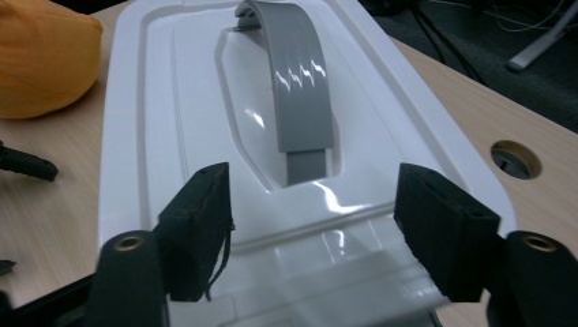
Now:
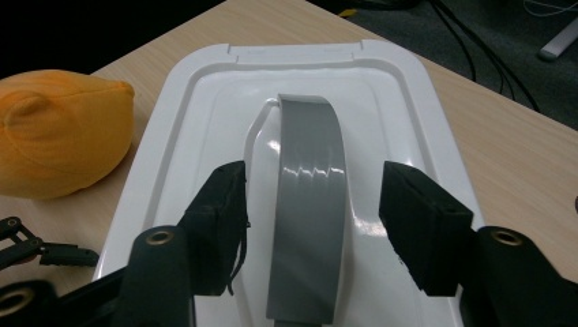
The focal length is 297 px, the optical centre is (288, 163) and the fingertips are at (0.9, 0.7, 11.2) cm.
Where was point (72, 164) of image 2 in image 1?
[35, 77]
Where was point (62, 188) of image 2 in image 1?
[24, 103]
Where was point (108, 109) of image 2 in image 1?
[74, 35]
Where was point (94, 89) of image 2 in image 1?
[62, 14]
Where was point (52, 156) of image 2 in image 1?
[14, 63]
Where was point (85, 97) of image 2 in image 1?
[51, 18]
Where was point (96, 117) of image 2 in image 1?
[61, 39]
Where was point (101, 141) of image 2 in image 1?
[65, 62]
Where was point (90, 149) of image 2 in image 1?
[54, 66]
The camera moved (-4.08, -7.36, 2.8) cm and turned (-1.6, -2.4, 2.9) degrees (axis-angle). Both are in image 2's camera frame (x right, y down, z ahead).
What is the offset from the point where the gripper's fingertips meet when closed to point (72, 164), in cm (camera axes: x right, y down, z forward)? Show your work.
Same point in image 1: (35, 77)
Lens distortion: small
Corrected for the turn = (35, 77) rotated by (1.6, 2.4, -2.9) degrees = (50, 83)
Shift in y = 83 - 164 = -81 px
Pixels from centre = 83 - 163 = -80 px
Depth = (focal length × move down - pixels from centre × move ahead) / shift = (297 × (-7.36) - (-80) × 2.8) / (-81) = (-2185.92 - (-224)) / (-81) = -1961.92 / (-81) = 24.2 cm
Right of the camera = (x - centre x) × depth / focal length = (72 - 288) × 24.2 / 297 = -17.6 cm
Down from the camera = (y - centre y) × depth / focal length = (164 - 163) × 24.2 / 297 = 0.1 cm
Offset = (right, down, depth) - fingertips = (-17.6, 0.1, 24.2) - (0.9, 0.7, 11.2) = (-18.5, -0.6, 13.0) cm
Between the fingers? no
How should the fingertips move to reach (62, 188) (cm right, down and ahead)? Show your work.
Same point in image 1: (24, 103)
Lens distortion: small
Corrected for the turn = (24, 103) rotated by (1.6, 2.4, -2.9) degrees = (41, 109)
Shift in y = 109 - 188 = -79 px
Pixels from centre = 109 - 163 = -54 px
Depth = (focal length × move down - pixels from centre × move ahead) / shift = (297 × (-7.36) - (-54) × 2.8) / (-79) = (-2185.92 - (-151.2)) / (-79) = -2034.72 / (-79) = 25.8 cm
Right of the camera ≈ -19.9 cm
Down from the camera ≈ 2.2 cm
Offset = (right, down, depth) - fingertips = (-19.9, 2.2, 25.8) - (0.9, 0.7, 11.2) = (-20.8, 1.5, 14.6) cm
Between the fingers? no
